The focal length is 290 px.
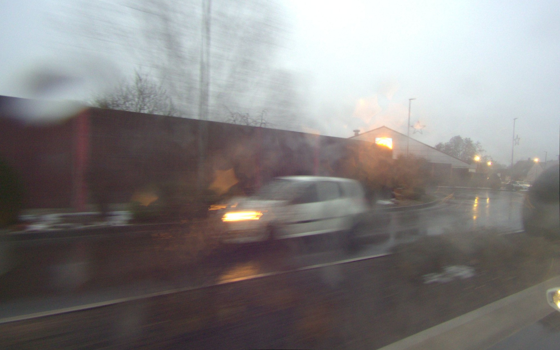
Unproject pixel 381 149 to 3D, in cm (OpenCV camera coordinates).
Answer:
(587, -156, 1687)

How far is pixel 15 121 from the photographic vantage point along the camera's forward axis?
7964 mm

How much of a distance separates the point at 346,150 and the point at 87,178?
43.5 feet

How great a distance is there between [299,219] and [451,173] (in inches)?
1503

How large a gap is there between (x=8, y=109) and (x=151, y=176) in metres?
8.93

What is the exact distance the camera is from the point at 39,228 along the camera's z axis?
655 cm

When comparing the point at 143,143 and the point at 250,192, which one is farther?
the point at 250,192

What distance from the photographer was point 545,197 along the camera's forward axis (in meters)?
6.34

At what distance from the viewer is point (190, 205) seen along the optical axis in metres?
2.21

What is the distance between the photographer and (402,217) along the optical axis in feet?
56.6

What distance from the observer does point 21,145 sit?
318 inches

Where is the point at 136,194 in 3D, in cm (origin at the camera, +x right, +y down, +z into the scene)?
(-95, 11, 186)

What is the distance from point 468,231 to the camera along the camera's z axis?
16.2 feet

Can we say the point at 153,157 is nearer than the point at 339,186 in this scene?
Yes

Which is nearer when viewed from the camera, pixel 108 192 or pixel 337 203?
pixel 108 192

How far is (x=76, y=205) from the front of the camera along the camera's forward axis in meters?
2.05

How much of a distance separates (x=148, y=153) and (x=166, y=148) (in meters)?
0.13

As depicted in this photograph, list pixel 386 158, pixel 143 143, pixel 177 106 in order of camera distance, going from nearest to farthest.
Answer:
pixel 143 143
pixel 177 106
pixel 386 158

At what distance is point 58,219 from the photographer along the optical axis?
281 inches

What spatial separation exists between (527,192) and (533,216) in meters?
0.55

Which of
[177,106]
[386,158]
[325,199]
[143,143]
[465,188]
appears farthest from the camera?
[465,188]

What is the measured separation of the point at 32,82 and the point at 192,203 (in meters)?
9.07

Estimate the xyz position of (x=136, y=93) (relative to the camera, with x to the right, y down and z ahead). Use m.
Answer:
(-1.04, -0.58, 2.05)
